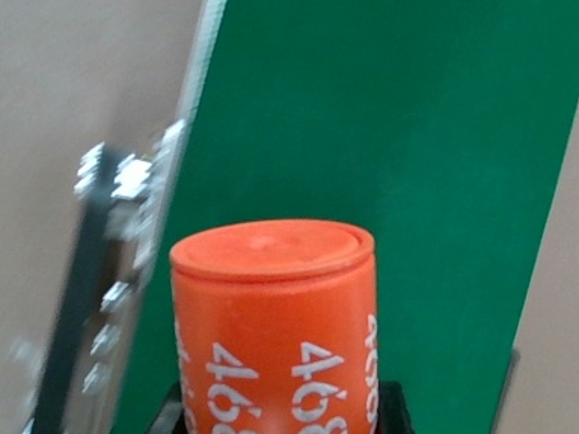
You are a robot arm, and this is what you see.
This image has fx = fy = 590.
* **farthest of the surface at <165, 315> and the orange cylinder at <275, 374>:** the surface at <165, 315>
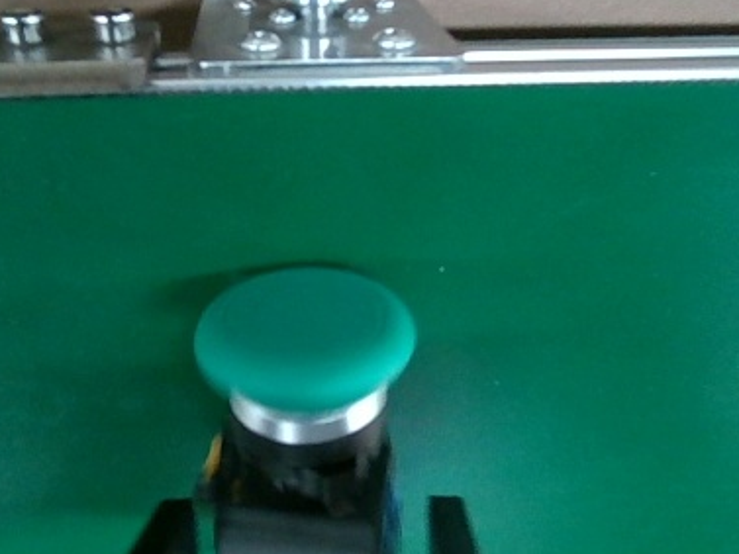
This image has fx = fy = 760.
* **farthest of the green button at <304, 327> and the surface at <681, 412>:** the surface at <681, 412>
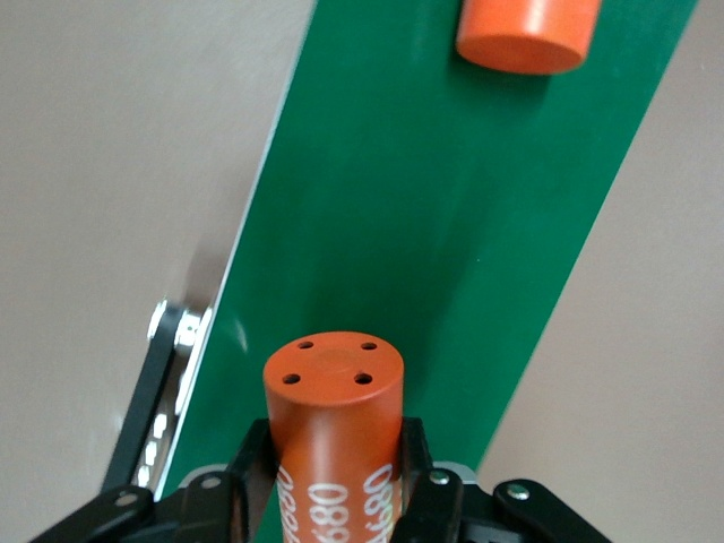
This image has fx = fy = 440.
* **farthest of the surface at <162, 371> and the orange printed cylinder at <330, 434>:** the surface at <162, 371>
